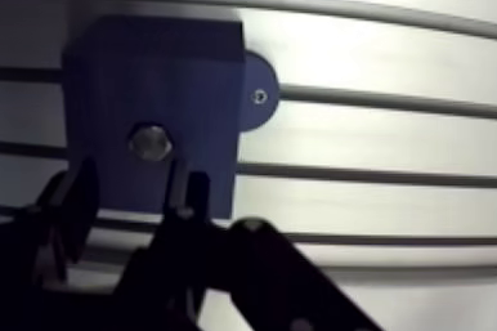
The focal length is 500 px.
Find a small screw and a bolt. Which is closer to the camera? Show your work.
Small screw: pixel (260, 97), depth ~ 26.3 cm
Bolt: pixel (150, 143), depth ~ 20.4 cm
Depths: 20.4 < 26.3
Closer to the camera: bolt
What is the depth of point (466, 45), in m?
0.25
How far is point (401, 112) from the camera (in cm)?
27.3
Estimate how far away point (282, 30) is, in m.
0.25
